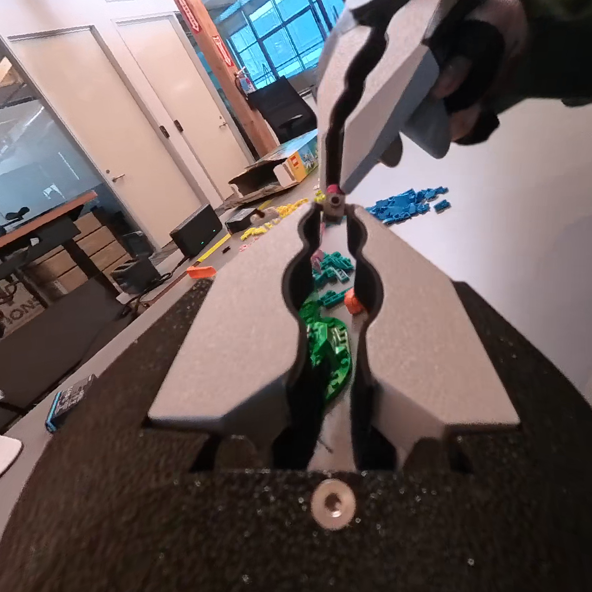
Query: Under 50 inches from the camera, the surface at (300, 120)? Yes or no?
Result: no
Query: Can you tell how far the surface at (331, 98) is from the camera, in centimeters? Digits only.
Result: 15.9
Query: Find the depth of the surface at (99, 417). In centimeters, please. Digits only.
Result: 7.1
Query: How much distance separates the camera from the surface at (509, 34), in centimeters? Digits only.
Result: 16.2
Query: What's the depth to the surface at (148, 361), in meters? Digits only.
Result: 0.079
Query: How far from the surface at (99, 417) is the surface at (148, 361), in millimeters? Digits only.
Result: 12
